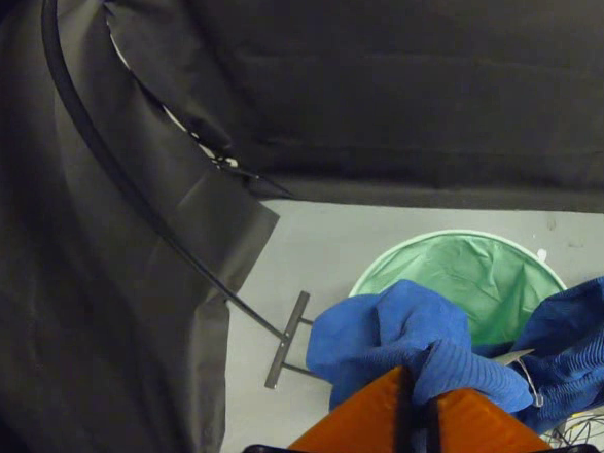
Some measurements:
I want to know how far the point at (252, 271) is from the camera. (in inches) about 43.7 inches
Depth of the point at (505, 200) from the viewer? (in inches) about 34.1 inches
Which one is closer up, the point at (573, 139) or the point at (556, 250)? the point at (573, 139)
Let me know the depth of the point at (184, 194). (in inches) about 36.3 inches
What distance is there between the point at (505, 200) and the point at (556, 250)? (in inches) about 10.4 inches
